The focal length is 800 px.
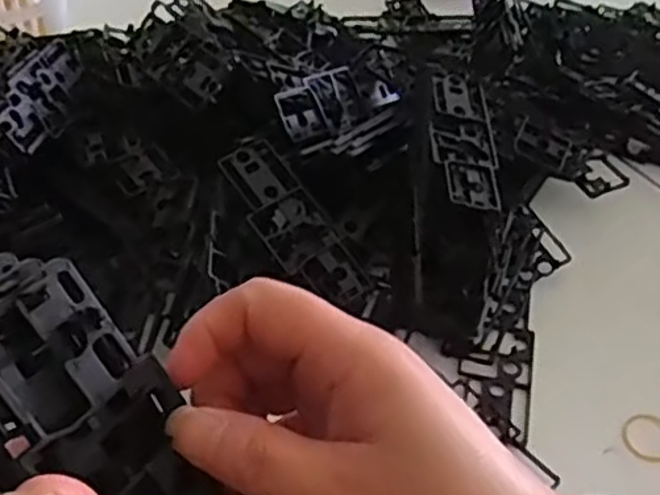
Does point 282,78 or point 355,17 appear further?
point 355,17

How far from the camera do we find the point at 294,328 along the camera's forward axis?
0.218 m

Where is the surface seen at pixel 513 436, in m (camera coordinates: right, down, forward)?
(0.103, 0.106, 0.442)

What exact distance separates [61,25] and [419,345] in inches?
16.59

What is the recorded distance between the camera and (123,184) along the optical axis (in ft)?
1.700

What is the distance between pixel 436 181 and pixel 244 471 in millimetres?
322

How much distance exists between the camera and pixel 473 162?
0.519 m

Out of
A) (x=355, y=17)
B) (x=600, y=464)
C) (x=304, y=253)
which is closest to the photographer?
(x=600, y=464)

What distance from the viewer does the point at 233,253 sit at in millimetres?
488

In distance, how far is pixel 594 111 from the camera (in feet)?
2.102

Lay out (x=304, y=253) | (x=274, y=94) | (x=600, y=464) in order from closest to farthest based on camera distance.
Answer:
1. (x=600, y=464)
2. (x=304, y=253)
3. (x=274, y=94)

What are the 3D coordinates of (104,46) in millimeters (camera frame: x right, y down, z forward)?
(-171, -152, 613)

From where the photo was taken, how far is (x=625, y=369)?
0.532 m

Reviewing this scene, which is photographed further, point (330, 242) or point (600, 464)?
point (330, 242)

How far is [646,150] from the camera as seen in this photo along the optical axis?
631 millimetres

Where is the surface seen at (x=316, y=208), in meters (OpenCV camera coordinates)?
(-0.008, -0.024, 0.507)

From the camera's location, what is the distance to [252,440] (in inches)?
8.34

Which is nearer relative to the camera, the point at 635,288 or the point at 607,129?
the point at 635,288

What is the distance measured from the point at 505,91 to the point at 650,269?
0.201 meters

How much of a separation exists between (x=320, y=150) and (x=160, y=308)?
0.148 meters

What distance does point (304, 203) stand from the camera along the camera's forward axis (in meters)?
0.509

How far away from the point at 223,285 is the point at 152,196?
88 millimetres

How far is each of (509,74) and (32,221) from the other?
40.6cm
